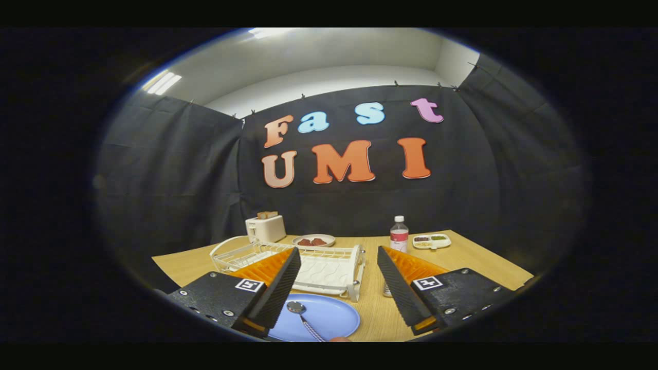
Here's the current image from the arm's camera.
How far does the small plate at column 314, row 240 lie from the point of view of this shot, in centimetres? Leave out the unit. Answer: 73.7
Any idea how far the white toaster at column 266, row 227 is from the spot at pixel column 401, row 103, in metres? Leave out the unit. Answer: 1.184
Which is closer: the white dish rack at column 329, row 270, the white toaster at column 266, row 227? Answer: white dish rack
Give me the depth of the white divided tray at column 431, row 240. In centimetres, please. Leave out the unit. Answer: 55.8
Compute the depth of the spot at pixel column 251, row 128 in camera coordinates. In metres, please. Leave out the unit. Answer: 1.090
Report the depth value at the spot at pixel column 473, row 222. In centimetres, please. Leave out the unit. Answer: 68.6
